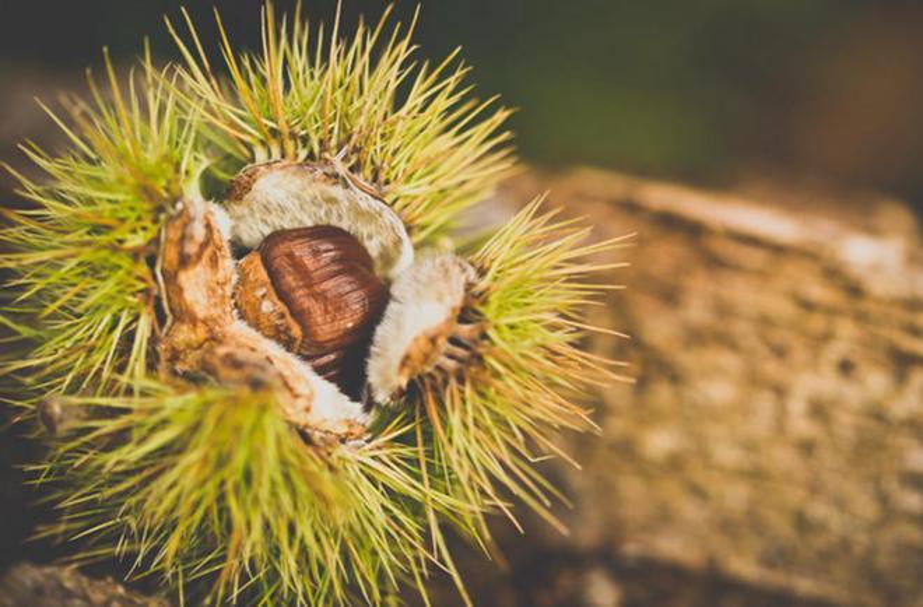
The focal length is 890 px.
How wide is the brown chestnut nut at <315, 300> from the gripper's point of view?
25mm, roughly.
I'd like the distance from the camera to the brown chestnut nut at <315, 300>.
It's 126mm away.
